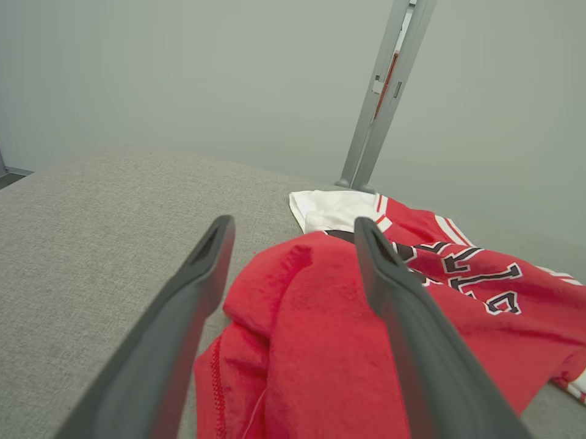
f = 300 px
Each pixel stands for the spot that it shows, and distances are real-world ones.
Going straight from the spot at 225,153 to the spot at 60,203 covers 50.7 cm.
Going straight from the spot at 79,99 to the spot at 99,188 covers 56.5 cm.
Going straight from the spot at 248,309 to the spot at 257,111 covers 61.9 cm.
